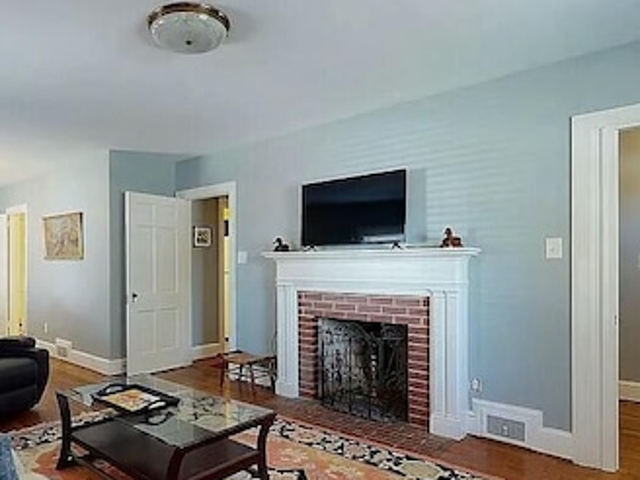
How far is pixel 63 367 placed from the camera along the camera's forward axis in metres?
4.91

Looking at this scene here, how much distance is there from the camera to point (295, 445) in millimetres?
3033

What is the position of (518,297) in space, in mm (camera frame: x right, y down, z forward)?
(1185, 369, 3419)

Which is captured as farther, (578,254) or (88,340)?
(88,340)

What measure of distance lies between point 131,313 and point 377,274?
2494mm

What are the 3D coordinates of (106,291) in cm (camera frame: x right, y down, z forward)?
(-219, 53, 482)

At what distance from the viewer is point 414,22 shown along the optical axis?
2601 millimetres

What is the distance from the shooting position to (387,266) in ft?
12.3

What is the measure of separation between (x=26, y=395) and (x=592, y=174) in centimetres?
385

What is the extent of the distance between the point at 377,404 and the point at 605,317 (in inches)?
63.2

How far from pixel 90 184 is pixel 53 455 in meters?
3.17

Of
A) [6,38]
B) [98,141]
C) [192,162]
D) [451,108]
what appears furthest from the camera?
[192,162]

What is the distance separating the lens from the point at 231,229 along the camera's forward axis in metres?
4.92

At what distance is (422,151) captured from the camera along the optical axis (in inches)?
150

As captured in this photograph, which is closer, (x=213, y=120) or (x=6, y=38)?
(x=6, y=38)

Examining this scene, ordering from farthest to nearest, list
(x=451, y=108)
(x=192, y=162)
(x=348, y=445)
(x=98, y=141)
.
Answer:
(x=192, y=162) > (x=98, y=141) > (x=451, y=108) > (x=348, y=445)

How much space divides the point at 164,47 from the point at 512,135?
2199mm

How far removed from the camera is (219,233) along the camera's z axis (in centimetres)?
620

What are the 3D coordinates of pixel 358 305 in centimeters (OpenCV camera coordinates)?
(25, 50, 390)

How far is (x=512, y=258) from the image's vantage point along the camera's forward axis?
11.3 ft

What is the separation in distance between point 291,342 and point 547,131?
2.34 metres

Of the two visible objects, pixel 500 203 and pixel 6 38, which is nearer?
pixel 6 38

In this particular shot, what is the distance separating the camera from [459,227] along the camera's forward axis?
12.0ft
